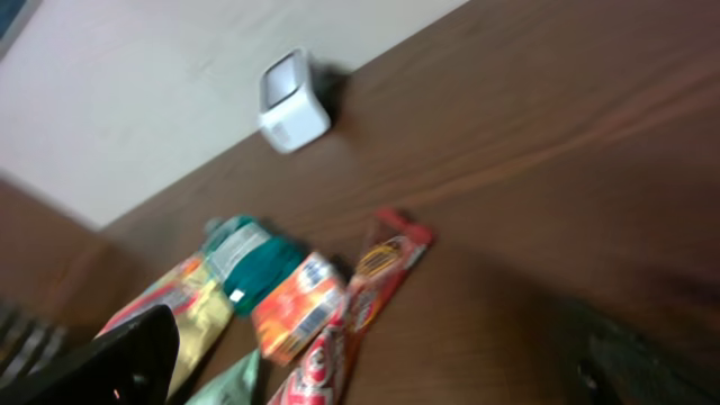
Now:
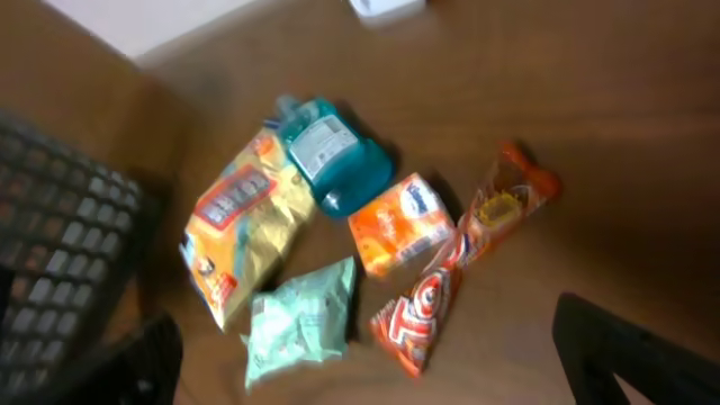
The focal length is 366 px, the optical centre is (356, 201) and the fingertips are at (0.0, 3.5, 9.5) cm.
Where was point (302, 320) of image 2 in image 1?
out of view
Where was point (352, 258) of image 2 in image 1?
[258, 348]
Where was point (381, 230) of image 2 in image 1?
[280, 311]
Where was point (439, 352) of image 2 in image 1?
out of view
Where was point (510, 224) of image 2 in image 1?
[391, 271]
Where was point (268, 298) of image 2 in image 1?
out of view
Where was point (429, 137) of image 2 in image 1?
[332, 227]
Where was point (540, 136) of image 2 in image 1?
[417, 201]
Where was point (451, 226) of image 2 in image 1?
[343, 288]
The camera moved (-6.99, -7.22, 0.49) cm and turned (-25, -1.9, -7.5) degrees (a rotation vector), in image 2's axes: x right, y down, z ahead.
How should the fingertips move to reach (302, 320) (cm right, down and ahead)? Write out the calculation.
Match in image 1: out of view, so can't triangulate
Depth ≈ 28.7 cm
Right of the camera = (x - centre x) × depth / focal length = (302 - 356) × 28.7 / 366 = -4.2 cm
Down from the camera = (y - centre y) × depth / focal length = (320 - 201) × 28.7 / 366 = 9.3 cm
Offset = (right, down, depth) - fingertips = (-4.2, 9.3, 28.7) - (0.0, 3.5, 9.5) = (-4.2, 5.8, 19.2) cm
Would the fingertips close on that exact spot? no
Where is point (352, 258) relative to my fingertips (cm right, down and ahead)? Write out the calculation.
Match in image 1: (258, 348)
Lens distortion: small
Without the rotation = (258, 348) rotated by (25, 1.9, 7.5) degrees = (270, 169)
Disparity in y = 169 - 258 = -89 px
Pixels from centre = 169 - 201 = -32 px
Depth = (focal length × move down - pixels from centre × move ahead) / disparity = (366 × (-7.22) - (-32) × 0.49) / (-89) = (-2642.52 - (-15.68)) / (-89) = -2626.84 / (-89) = 29.5 cm
Right of the camera = (x - centre x) × depth / focal length = (352 - 356) × 29.5 / 366 = -0.3 cm
Down from the camera = (y - centre y) × depth / focal length = (258 - 201) × 29.5 / 366 = 4.6 cm
Offset = (right, down, depth) - fingertips = (-0.3, 4.6, 29.5) - (0.0, 3.5, 9.5) = (-0.3, 1.1, 20.0) cm
Would the fingertips close on that exact spot? no
